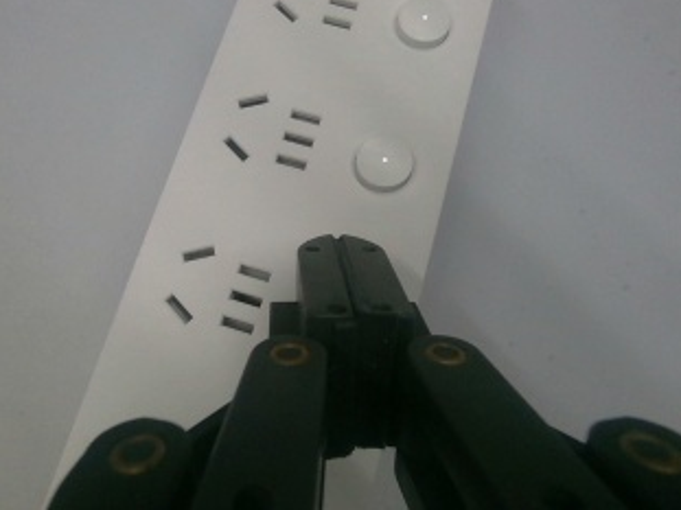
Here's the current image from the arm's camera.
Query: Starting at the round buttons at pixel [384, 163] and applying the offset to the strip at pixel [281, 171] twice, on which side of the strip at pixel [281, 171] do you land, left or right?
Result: left
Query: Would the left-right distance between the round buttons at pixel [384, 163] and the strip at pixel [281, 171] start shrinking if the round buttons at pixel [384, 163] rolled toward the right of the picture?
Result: no
